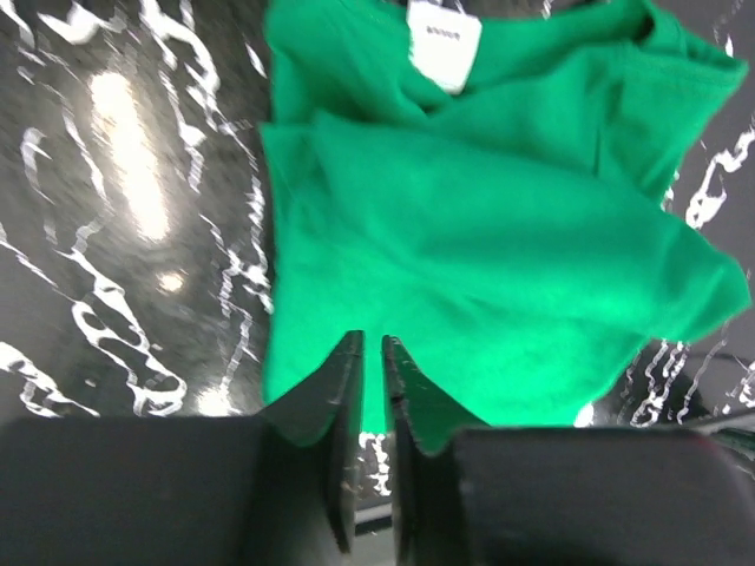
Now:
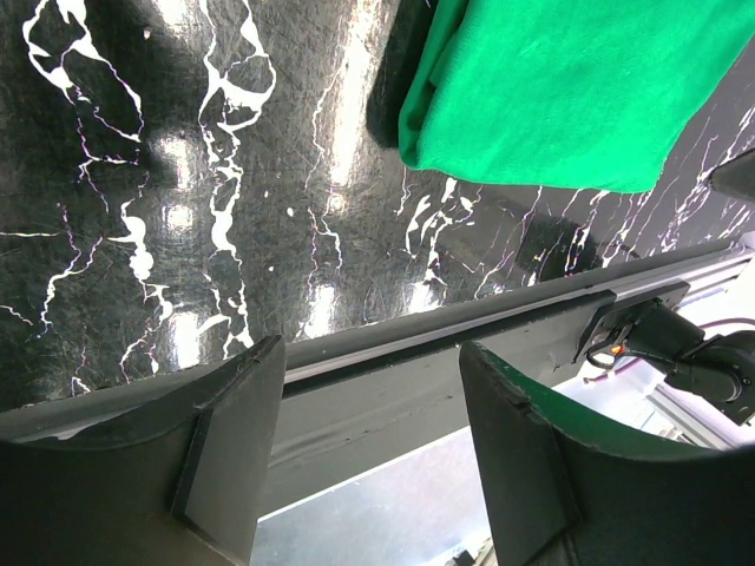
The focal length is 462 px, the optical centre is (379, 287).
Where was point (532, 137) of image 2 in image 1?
hidden
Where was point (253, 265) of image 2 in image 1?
hidden
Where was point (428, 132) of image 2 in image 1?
hidden
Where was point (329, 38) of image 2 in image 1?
[215, 352]
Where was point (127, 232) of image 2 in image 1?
hidden
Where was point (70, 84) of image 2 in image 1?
[53, 413]
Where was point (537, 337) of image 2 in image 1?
hidden
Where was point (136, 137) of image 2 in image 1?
hidden
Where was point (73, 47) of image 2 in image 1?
[50, 398]
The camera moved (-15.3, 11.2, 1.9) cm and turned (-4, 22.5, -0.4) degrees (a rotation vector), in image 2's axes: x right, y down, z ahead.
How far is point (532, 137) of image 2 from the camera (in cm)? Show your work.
In image 1: hidden, so can't triangulate
Estimated depth ≈ 22.2 cm
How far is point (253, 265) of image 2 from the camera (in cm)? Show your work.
In image 1: hidden, so can't triangulate
Estimated depth ≈ 21.3 cm
